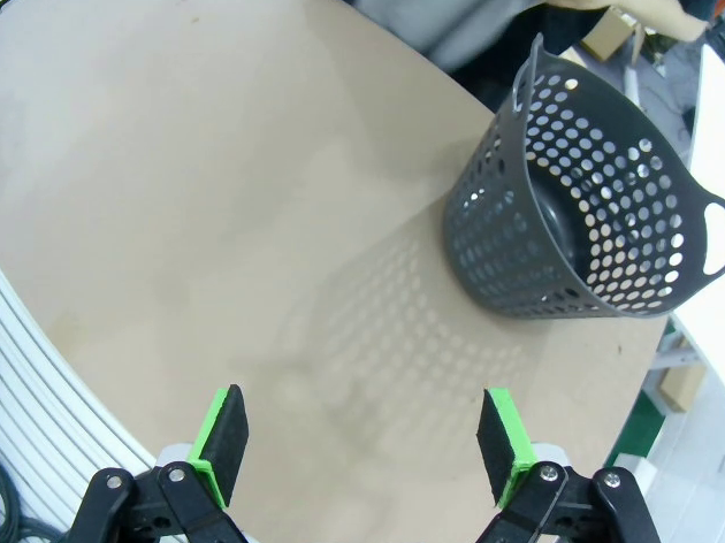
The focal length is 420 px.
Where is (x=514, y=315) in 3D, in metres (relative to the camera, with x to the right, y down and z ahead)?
(0.172, 0.050, 0.448)

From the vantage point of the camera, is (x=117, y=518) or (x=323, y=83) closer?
(x=117, y=518)

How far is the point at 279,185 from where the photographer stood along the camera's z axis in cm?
44.1

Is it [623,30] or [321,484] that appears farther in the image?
[623,30]

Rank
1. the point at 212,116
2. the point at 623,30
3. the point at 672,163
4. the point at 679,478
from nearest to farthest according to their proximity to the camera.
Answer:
1. the point at 672,163
2. the point at 212,116
3. the point at 679,478
4. the point at 623,30

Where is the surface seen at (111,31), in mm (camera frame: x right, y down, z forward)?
(-356, -342, 444)

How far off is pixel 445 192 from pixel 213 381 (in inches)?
13.08

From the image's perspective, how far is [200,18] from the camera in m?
0.476

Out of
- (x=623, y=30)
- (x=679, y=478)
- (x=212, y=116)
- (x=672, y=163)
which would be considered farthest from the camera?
(x=623, y=30)

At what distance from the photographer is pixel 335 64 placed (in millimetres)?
496

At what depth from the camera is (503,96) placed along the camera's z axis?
527mm

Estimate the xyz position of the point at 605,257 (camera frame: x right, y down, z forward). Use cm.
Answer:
(28.6, -1.8, 43.3)

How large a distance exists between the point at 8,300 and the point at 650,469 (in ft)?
5.897

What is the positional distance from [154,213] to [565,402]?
0.523m

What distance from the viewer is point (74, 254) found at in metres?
0.373

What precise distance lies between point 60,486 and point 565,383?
0.595m

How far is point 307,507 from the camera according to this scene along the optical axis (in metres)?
0.367

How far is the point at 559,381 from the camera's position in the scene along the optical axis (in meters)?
0.459

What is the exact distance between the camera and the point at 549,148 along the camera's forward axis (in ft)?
1.413

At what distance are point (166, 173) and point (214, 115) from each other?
0.090m

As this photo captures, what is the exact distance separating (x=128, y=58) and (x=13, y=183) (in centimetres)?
22.0

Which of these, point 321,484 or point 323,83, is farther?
point 323,83

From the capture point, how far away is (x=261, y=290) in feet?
1.345
